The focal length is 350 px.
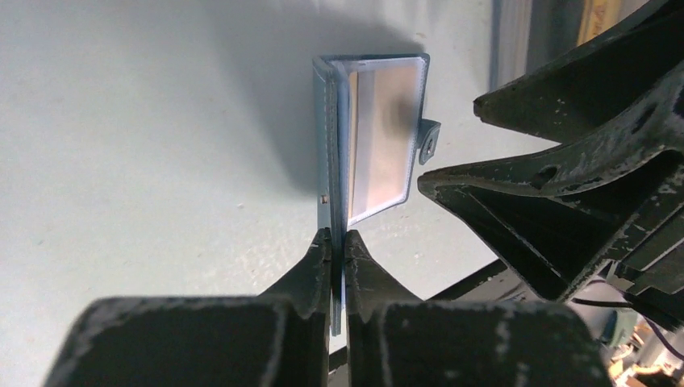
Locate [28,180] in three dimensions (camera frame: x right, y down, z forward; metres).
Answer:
(-0.132, -0.006, 0.143)

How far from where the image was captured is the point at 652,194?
0.265 feet

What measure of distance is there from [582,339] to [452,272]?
1.075ft

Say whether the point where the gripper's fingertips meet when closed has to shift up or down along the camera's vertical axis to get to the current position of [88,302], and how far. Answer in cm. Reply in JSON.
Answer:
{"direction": "down", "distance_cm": 3.7}

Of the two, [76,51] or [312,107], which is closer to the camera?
[76,51]

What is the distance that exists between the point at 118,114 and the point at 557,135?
206 millimetres

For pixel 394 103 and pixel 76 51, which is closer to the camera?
pixel 76 51

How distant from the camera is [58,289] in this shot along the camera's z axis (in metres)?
0.167

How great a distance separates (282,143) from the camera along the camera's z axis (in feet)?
0.634

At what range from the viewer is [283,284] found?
89mm

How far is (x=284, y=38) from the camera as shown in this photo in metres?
0.170

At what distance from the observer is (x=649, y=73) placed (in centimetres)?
12.9

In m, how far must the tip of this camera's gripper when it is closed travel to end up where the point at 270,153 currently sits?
0.072

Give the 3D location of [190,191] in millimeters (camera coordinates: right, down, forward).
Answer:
(-80, -1, 179)

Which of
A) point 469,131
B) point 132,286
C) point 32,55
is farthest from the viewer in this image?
point 469,131

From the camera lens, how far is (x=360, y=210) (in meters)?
0.223

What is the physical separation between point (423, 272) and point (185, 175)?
22.5 centimetres

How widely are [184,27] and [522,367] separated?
0.169 meters

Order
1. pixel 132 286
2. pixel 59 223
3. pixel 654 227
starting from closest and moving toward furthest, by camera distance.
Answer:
pixel 654 227 → pixel 59 223 → pixel 132 286

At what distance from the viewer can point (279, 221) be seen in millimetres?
214

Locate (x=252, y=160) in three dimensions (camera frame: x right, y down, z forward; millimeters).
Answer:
(-50, -18, 189)

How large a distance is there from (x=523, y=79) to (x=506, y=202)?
0.067m

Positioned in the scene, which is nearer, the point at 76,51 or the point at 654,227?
the point at 654,227

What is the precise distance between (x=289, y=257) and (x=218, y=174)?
77mm

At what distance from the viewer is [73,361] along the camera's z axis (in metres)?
0.031

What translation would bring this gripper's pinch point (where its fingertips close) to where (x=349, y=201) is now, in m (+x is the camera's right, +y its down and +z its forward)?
(0.005, -0.014, 0.063)

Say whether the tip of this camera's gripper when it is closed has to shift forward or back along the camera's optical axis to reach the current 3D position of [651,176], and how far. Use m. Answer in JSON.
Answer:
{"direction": "back", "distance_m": 0.067}
